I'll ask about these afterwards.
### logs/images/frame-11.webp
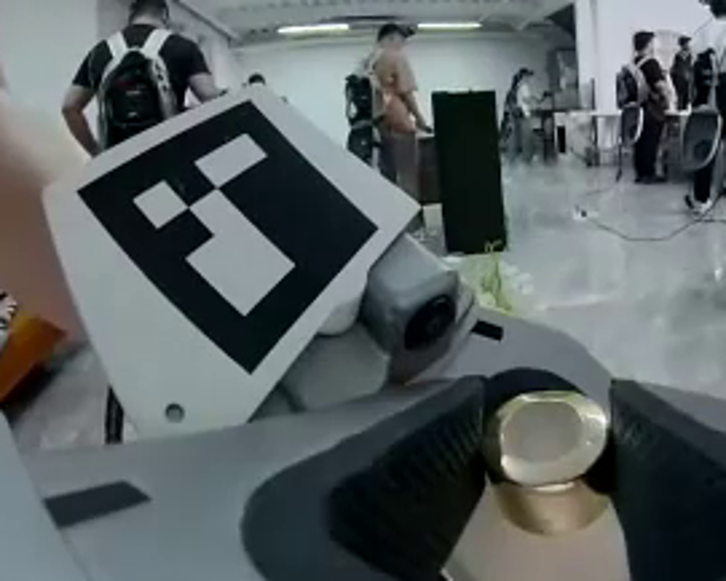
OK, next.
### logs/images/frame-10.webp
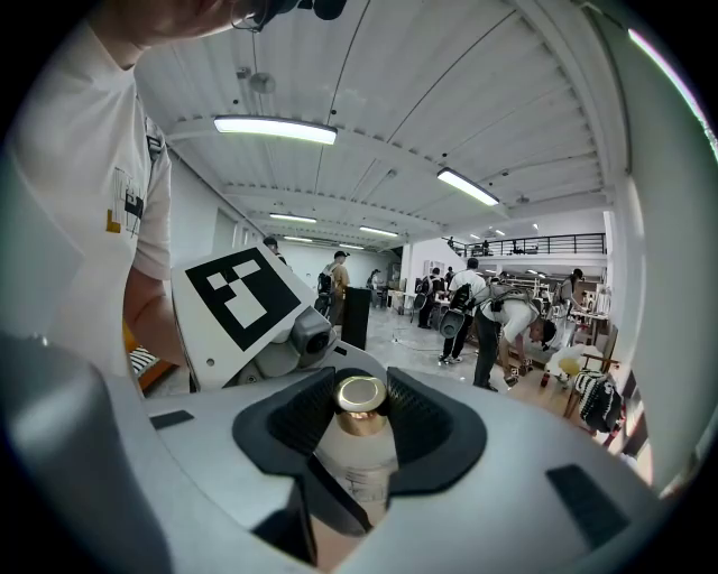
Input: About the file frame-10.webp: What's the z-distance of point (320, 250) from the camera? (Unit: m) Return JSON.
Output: {"answer_m": 5.12}
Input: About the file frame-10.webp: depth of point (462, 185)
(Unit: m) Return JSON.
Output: {"answer_m": 1.78}
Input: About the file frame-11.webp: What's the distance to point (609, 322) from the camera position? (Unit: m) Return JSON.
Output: {"answer_m": 1.51}
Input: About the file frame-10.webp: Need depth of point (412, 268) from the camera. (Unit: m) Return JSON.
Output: {"answer_m": 4.76}
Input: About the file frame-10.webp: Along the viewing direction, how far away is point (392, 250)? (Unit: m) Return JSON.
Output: {"answer_m": 5.24}
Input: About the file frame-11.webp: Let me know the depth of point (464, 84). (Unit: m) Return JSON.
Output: {"answer_m": 4.67}
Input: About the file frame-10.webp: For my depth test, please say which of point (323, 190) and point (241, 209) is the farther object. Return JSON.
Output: {"answer": "point (241, 209)"}
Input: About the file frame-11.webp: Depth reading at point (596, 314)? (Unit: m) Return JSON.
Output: {"answer_m": 1.60}
